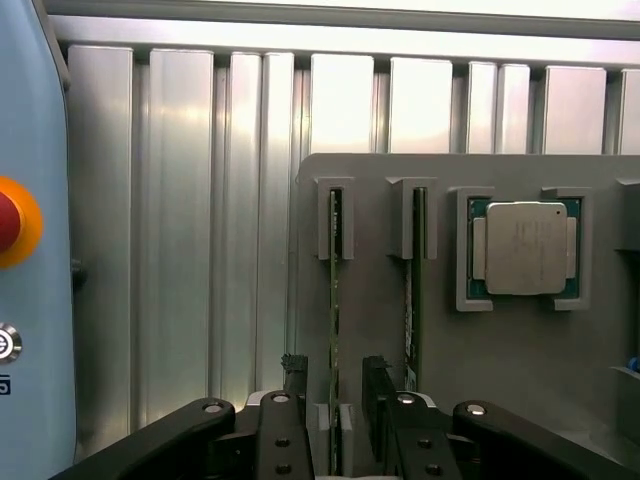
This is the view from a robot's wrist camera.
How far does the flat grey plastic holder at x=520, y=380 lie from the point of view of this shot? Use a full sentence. As far as I can tell, the flat grey plastic holder at x=520, y=380 is 7.8 inches from the camera.
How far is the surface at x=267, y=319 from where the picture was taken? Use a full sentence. In this image, the depth of the surface at x=267, y=319 is roughly 7.9 inches.
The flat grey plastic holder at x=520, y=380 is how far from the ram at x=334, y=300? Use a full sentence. The straight-line distance between the ram at x=334, y=300 and the flat grey plastic holder at x=520, y=380 is 4.2 inches.
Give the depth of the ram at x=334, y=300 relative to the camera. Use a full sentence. The picture puts the ram at x=334, y=300 at a depth of 7.0 inches.
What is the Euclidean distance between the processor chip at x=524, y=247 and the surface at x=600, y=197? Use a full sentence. The processor chip at x=524, y=247 and the surface at x=600, y=197 sit about 2.2 inches from each other.
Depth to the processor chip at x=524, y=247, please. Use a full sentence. The camera sees the processor chip at x=524, y=247 at a depth of 7.1 inches.
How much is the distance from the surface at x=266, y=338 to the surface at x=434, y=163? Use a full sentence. The segment joining the surface at x=266, y=338 and the surface at x=434, y=163 has a length of 4.8 inches.
